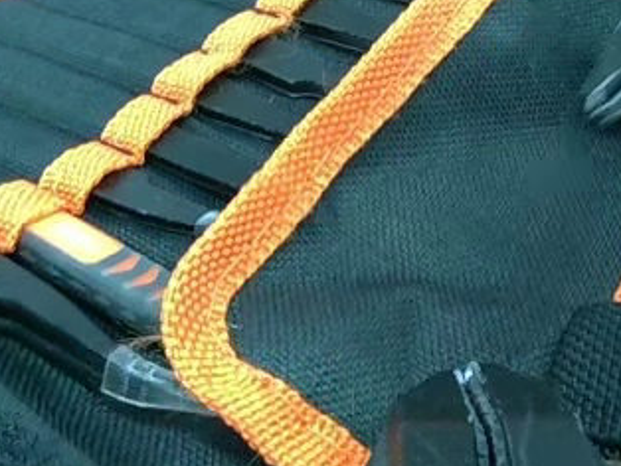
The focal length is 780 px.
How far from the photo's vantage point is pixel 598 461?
2.64 inches

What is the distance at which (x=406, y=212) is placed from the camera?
12.4cm

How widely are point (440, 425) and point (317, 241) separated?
0.051m

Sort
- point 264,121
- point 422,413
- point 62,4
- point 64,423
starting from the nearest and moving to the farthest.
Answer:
1. point 422,413
2. point 64,423
3. point 264,121
4. point 62,4

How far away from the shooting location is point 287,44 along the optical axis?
163 millimetres

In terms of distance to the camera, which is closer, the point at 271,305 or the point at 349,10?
the point at 271,305

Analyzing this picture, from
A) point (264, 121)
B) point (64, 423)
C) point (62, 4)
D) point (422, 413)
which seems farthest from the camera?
point (62, 4)

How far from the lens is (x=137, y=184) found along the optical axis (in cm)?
13.5

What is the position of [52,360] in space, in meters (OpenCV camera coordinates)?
(-0.035, 0.017, 0.109)

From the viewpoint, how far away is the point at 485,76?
0.474 feet

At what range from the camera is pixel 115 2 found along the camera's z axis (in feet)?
0.614

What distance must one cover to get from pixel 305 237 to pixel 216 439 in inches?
1.40

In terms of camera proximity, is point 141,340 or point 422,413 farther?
point 141,340

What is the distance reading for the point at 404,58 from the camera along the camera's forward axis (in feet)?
0.473

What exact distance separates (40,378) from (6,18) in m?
0.108

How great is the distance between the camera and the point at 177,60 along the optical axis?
16.3cm

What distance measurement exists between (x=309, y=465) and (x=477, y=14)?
99mm

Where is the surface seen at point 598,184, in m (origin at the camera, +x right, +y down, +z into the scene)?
(0.049, -0.008, 0.131)

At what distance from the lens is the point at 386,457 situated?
0.070m

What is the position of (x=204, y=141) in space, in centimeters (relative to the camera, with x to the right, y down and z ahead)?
(-1.8, -1.6, 14.1)

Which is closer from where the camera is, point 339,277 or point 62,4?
point 339,277

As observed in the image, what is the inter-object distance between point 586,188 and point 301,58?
6.2 centimetres

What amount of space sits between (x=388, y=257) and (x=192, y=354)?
3.3 centimetres
